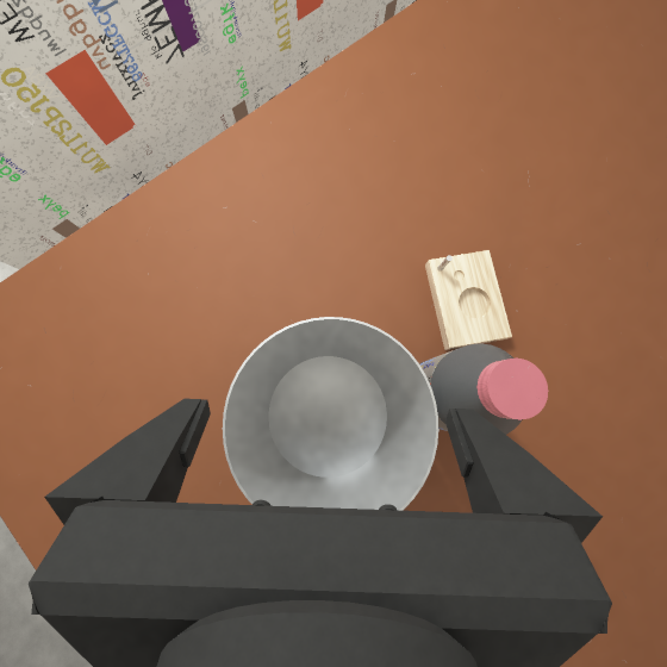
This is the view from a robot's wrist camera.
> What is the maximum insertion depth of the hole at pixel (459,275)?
approximately 0.3 centimeters
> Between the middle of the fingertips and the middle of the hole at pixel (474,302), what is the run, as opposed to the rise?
approximately 15.2 centimeters
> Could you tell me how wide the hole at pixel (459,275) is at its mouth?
approximately 0.9 centimeters
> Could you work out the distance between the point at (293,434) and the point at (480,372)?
approximately 15.8 centimeters
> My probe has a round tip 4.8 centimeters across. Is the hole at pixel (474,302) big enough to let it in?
no
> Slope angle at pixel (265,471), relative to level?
approximately 84°
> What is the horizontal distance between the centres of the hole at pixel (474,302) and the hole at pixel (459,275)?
approximately 2.6 centimeters
